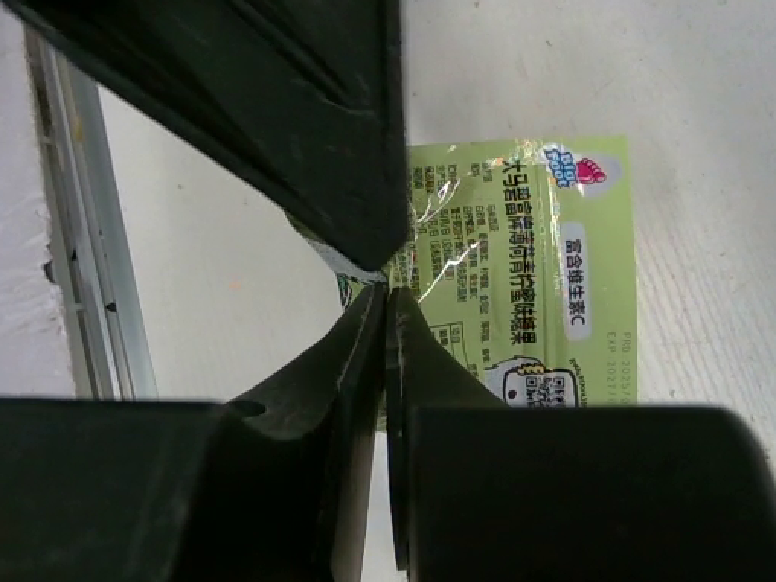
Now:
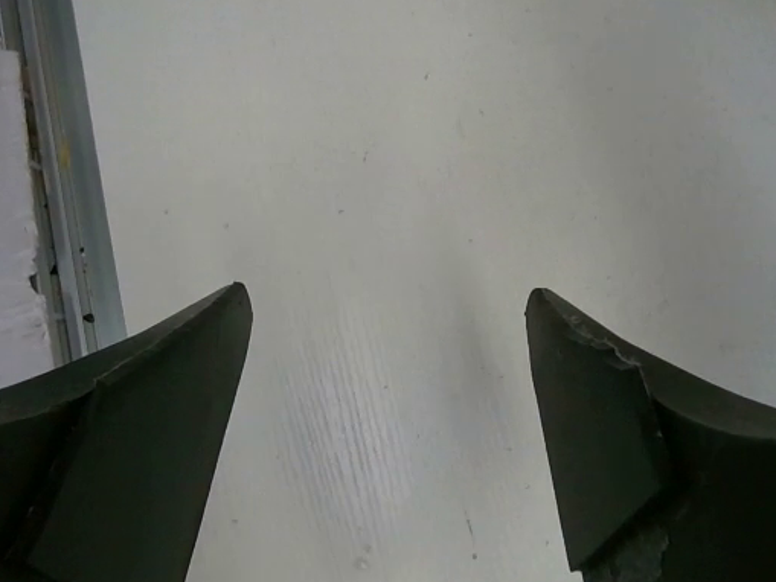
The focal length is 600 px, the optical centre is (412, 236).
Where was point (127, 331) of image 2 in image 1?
[145, 324]
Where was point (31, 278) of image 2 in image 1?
[45, 266]
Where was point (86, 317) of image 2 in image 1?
[108, 307]
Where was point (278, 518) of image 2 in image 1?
hidden
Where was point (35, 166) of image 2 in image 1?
[47, 141]
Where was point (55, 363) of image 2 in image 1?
[74, 360]
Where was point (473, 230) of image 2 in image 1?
hidden
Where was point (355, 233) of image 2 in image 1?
hidden
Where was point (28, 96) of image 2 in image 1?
[34, 63]
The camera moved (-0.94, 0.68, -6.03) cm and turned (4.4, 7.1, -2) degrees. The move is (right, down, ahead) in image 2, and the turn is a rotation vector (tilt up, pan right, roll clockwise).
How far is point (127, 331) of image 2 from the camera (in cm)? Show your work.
Same point in image 1: (145, 324)
Lens distortion: small
Without the rotation = (145, 324) rotated by (-4.4, -7.1, 2) degrees = (41, 368)
Parallax in x = 41 - 127 = -86 px
Pixels from centre = 41 - 412 = -371 px
Depth = (focal length * move right - pixels from centre * move ahead) / parallax = (600 * (-0.94) - (-371) * (-6.03)) / (-86) = (-564 - 2237.13) / (-86) = -2801.13 / (-86) = 32.6 cm
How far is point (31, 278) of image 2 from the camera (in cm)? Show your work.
Same point in image 1: (45, 266)
Lens distortion: small
Without the rotation = (45, 266) rotated by (-4.4, -7.1, 2) degrees = (-71, 302)
Parallax in x = -71 - 31 = -102 px
Pixels from centre = -71 - 412 = -483 px
Depth = (focal length * move right - pixels from centre * move ahead) / parallax = (600 * (-0.94) - (-483) * (-6.03)) / (-102) = (-564 - 2912.49) / (-102) = -3476.49 / (-102) = 34.1 cm
